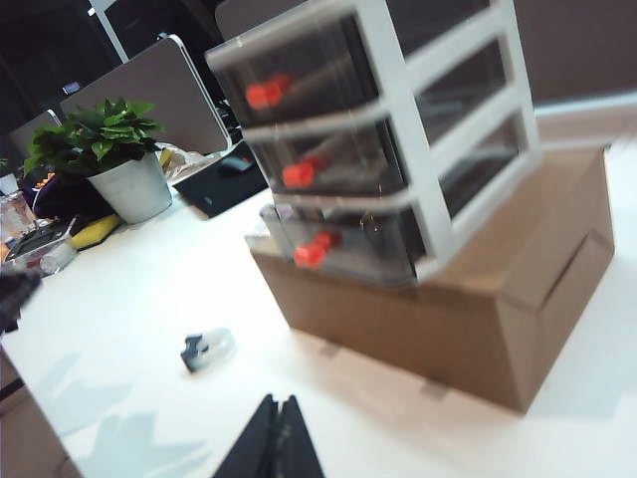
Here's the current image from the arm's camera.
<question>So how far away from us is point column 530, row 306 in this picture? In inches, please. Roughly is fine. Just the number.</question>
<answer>11</answer>
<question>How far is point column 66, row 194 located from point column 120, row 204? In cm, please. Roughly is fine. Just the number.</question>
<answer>18</answer>
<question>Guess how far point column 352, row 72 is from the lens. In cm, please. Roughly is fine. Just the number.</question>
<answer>23</answer>
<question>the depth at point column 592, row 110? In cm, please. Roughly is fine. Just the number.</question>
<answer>61</answer>
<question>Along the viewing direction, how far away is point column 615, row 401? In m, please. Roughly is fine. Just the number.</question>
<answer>0.26</answer>
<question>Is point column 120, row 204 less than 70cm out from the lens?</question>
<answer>no</answer>
